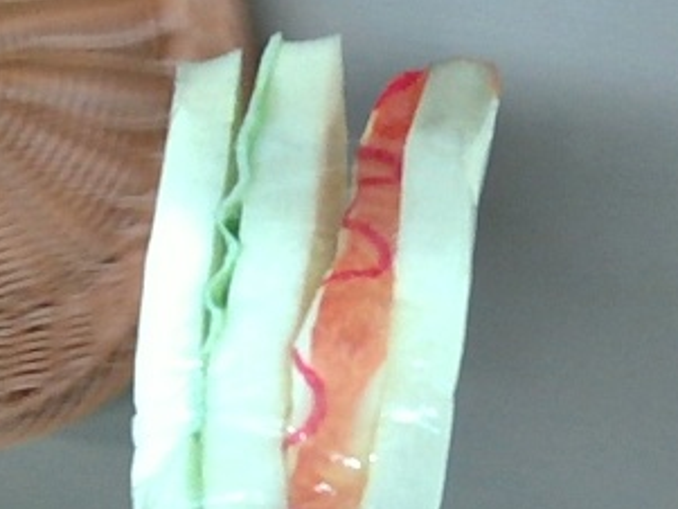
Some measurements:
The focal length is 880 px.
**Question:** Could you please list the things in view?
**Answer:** A sandwich and a woven basket.

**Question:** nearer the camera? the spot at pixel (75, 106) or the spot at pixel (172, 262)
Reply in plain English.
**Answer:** Comparing the spot at pixel (75, 106) and the spot at pixel (172, 262), the smaller distance from the camera belongs to the spot at pixel (172, 262).

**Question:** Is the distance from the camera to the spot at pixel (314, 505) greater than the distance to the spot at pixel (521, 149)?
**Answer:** No.

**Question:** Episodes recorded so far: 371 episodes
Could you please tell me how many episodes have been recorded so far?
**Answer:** So far, 371 episodes have been recorded.

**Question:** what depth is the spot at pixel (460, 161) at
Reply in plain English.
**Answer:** The distance from the camera to the spot at pixel (460, 161) comes out to 13 cm.

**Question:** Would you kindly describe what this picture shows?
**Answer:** A sandwich with pale bread and green and orange-red fillings, apparently in clear wrapping, is seen beside a brown woven basket against a grey surface.

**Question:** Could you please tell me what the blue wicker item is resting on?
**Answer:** The wicker item is brown, on a grey surface.

